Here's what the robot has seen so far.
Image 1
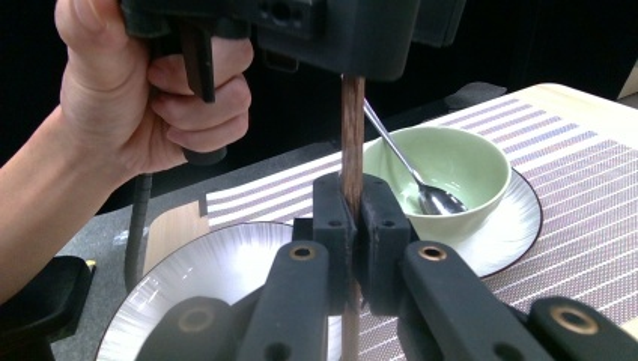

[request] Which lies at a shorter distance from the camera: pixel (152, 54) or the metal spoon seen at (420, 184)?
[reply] pixel (152, 54)
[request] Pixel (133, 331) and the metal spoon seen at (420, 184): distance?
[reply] about 264 millimetres
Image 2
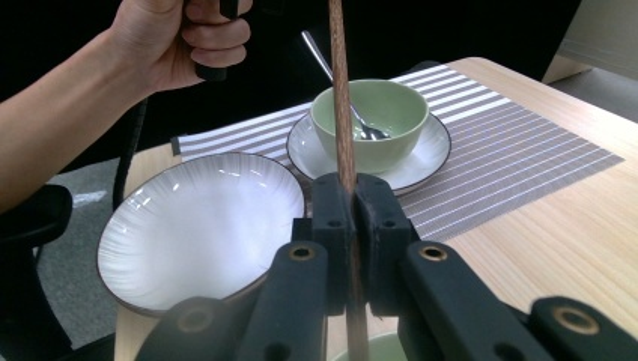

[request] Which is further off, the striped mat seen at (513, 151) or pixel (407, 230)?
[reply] the striped mat seen at (513, 151)
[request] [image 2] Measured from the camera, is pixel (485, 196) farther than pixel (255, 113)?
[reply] nope
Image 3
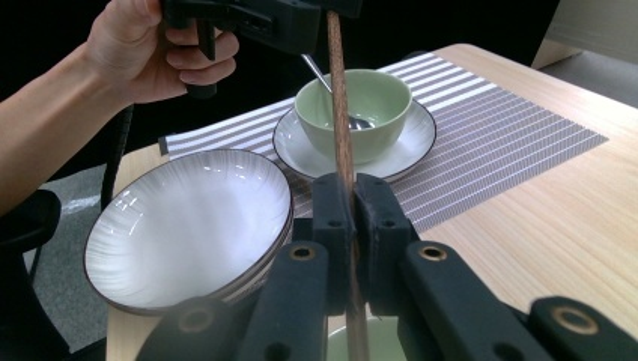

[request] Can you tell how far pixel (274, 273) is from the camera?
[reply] about 65 millimetres
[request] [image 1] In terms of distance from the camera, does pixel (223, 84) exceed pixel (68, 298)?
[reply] nope
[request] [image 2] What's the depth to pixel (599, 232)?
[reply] about 287 millimetres
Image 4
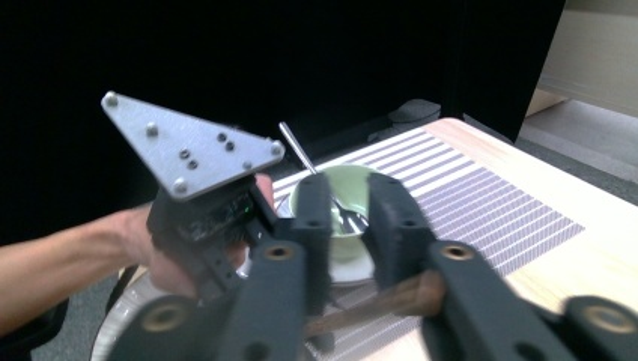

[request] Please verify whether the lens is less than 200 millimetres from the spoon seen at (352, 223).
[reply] nope
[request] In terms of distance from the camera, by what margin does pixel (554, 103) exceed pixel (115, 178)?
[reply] about 564 millimetres
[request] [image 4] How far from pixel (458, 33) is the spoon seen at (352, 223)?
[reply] about 1349 millimetres
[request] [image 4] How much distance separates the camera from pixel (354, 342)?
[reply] about 308 millimetres
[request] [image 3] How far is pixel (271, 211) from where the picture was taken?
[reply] about 308 millimetres
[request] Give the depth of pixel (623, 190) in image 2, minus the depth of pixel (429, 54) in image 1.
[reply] -1136 millimetres
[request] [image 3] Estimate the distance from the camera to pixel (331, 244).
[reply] about 79 millimetres
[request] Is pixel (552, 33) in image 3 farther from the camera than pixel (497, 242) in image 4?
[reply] yep
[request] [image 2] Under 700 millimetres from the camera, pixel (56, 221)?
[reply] yep
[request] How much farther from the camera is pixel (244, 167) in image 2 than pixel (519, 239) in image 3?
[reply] 76 millimetres
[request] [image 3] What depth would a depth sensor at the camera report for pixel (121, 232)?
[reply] about 302 millimetres
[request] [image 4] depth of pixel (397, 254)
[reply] about 77 millimetres
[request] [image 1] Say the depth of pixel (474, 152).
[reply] about 288 millimetres
